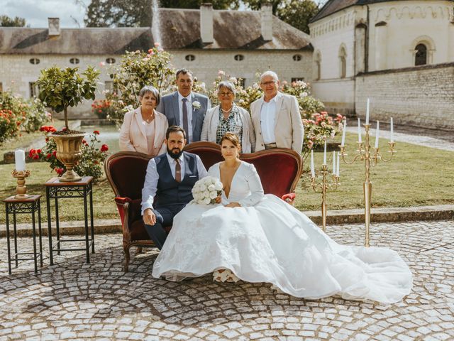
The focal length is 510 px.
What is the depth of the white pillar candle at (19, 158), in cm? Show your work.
Edges: (19, 149), (20, 171)
Actual size ~ 22.5 cm
Apparent size = sqrt((20 - 19)**2 + (171 - 149)**2) = 22 px
Distance from the camera = focal length * actual size / apparent size = 510 * 22.5 / 22 = 521.6 cm
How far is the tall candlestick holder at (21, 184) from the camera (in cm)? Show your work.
Edges: (20, 170), (19, 198)
Actual size ~ 28.8 cm
Apparent size = sqrt((20 - 19)**2 + (198 - 170)**2) = 28 px
Distance from the camera = focal length * actual size / apparent size = 510 * 28.8 / 28 = 524.6 cm
